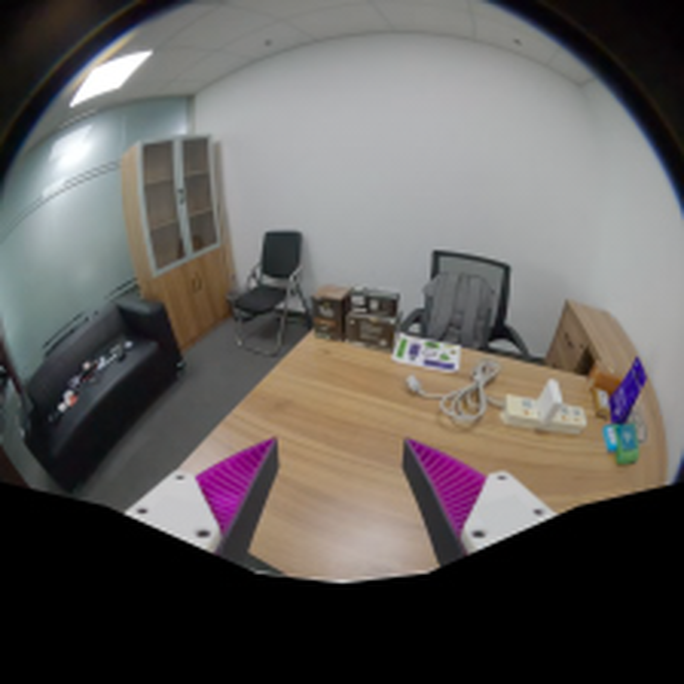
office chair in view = 1.
